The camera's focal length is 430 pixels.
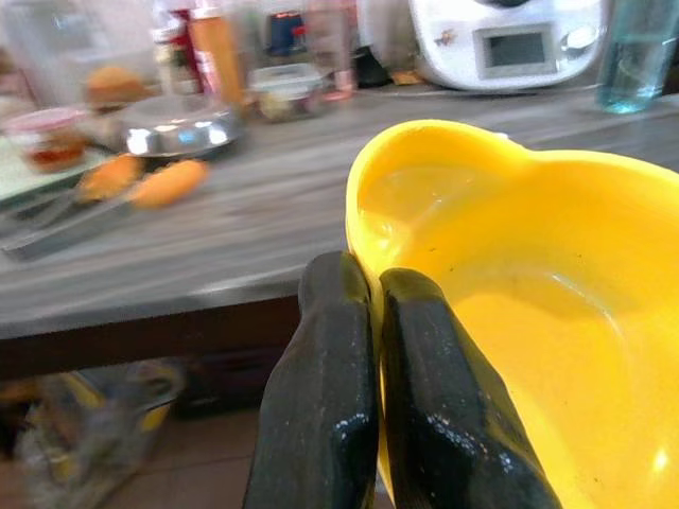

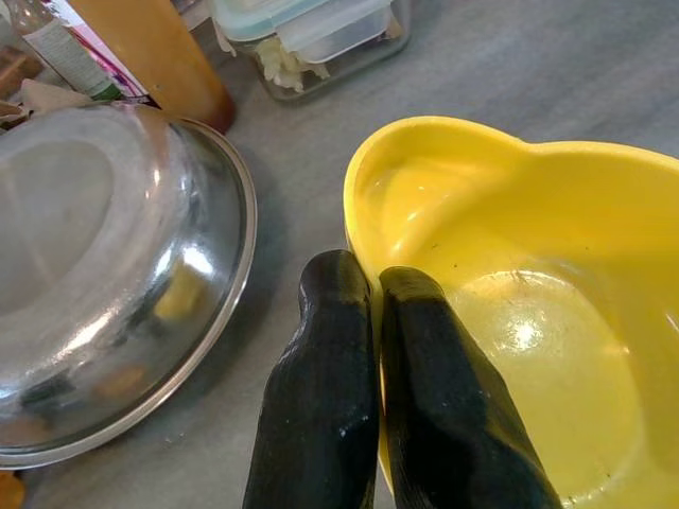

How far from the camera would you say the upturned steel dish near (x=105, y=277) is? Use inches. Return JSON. {"answer_in": 6.1}
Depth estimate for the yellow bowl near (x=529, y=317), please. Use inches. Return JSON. {"answer_in": 5.1}
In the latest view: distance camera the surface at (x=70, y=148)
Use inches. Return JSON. {"answer_in": 7.5}
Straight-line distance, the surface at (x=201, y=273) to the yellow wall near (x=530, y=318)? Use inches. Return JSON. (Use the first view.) {"answer_in": 10.0}
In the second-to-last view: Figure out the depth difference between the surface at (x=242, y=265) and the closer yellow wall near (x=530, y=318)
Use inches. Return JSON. {"answer_in": 7.5}
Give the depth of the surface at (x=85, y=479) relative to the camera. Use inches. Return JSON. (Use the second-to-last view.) {"answer_in": 34.9}
